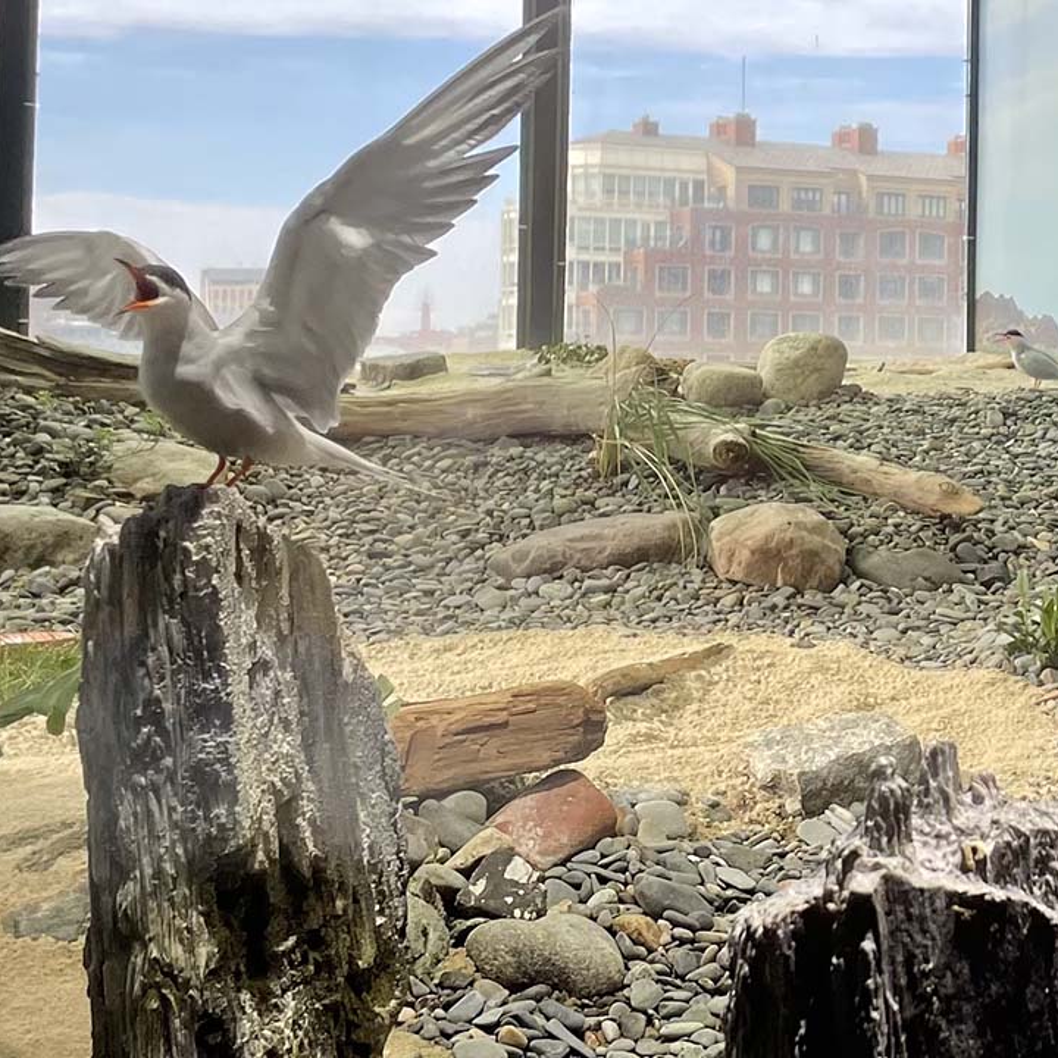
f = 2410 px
the tern at 303,281 z distance from camera: 1.78 m
